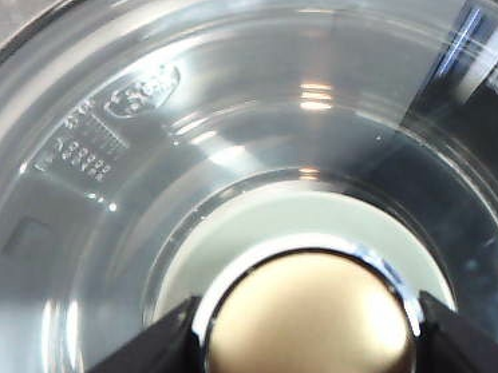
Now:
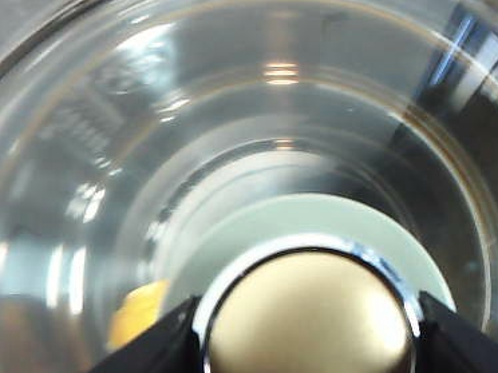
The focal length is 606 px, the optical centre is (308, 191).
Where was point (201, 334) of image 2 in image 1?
moved
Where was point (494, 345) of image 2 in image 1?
on the gripper
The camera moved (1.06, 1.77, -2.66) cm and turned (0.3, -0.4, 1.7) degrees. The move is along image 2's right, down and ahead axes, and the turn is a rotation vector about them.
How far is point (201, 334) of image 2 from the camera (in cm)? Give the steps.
Same point in image 1: it moved, so can't triangulate
Depth by eye ≈ 11.2 cm
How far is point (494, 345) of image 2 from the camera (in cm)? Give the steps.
Same point in image 1: it moves with the camera, so can't triangulate
Depth by eye ≈ 10.3 cm
